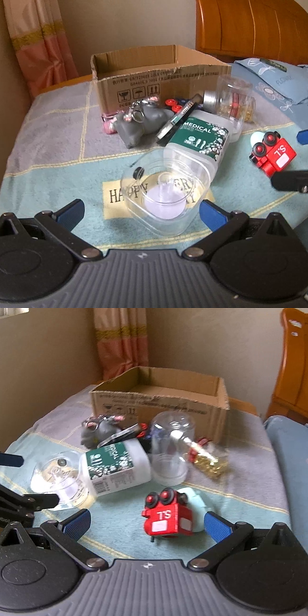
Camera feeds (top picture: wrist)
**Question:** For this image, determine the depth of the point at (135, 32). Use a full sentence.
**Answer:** The point at (135, 32) appears at a camera distance of 82.3 cm.

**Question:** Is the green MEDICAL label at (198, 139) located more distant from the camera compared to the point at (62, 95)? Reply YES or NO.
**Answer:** NO

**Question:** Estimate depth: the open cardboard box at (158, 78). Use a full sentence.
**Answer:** The distance between the lens and the open cardboard box at (158, 78) is 25.8 cm.

